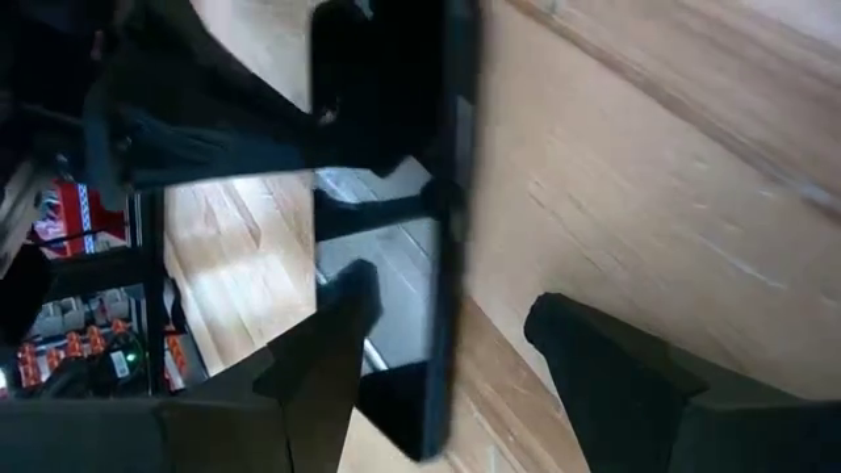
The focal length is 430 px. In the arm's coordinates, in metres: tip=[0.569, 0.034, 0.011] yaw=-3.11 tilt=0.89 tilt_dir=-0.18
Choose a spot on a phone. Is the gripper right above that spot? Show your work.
Phone: at (393, 263)
Where the gripper would land: (481, 304)
Offset right in the image ~ -0.033 m
Offset up in the image ~ 0.005 m
Image right, in the arm's axes = (cos(yaw), sin(yaw)) = (cos(-3.11), sin(-3.11)) = (-1.000, -0.032)
Image up, in the arm's axes = (-sin(yaw), cos(yaw)) = (0.032, -1.000)
Move = offset right * image right + offset up * image up = -0.033 * (-1.000, -0.032) + 0.005 * (0.032, -1.000) = (0.033, -0.004) m
New position = tip + move = (0.569, 0.034) + (0.033, -0.004) = (0.602, 0.030) m
Length of the move = sqrt(0.033**2 + (-0.004)**2) = 0.033 m
Lined up (within 0.02 m)? 0.033 >= 0.02, so no
